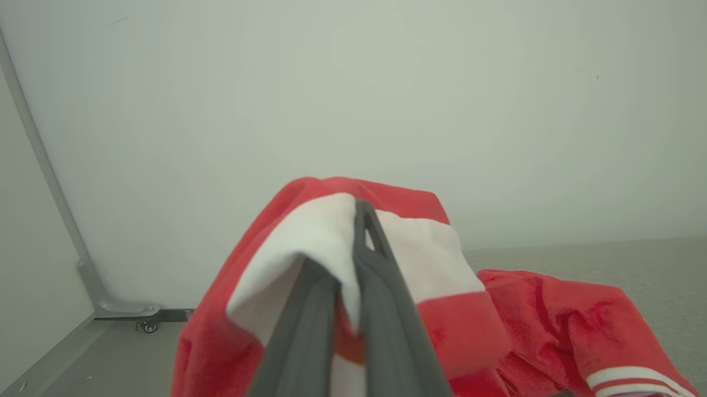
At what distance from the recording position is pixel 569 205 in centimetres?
75.1

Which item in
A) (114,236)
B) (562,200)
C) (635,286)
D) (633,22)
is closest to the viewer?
(635,286)

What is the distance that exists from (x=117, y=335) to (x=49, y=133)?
65.4cm

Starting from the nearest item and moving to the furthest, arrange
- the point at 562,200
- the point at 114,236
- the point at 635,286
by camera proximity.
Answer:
the point at 635,286 → the point at 562,200 → the point at 114,236

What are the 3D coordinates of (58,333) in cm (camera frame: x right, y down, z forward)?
(-87.1, 39.7, 83.3)

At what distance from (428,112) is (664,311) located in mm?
517

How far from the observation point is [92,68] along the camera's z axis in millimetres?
772

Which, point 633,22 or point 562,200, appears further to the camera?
point 562,200

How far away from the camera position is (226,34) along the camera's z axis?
28.02 inches

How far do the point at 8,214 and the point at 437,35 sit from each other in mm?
1130

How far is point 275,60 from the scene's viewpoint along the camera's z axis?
72.1cm

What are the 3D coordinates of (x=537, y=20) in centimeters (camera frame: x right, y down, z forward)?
(34.5, -33.4, 64.0)

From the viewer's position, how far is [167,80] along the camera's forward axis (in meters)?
0.763

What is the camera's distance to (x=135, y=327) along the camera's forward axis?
0.992 m

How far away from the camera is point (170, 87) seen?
76.7 cm

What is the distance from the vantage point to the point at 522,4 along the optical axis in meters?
0.634

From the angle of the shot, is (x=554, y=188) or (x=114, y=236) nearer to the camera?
(x=554, y=188)

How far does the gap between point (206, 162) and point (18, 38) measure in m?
0.574

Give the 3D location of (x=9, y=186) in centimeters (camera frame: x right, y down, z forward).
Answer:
(-90.6, -3.6, 76.2)

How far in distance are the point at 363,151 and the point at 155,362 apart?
0.846 meters

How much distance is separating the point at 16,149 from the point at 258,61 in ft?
2.367

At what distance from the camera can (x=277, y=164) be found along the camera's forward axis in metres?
0.799
